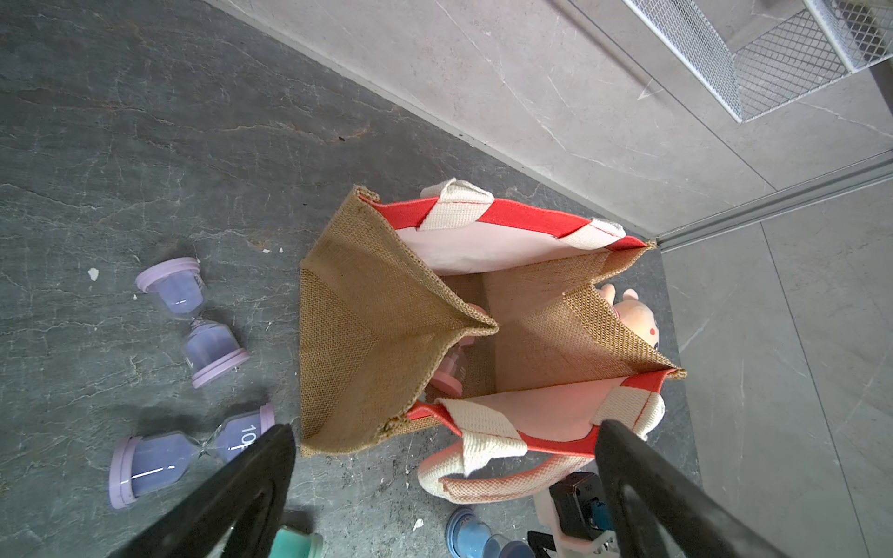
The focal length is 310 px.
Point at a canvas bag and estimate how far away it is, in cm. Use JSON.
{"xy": [398, 264], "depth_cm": 18.6}
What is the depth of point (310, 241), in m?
0.365
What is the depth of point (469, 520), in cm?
35.8
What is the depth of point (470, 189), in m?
0.181
